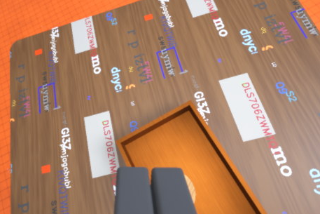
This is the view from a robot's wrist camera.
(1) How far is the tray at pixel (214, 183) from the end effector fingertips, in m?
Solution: Approximately 0.204 m.
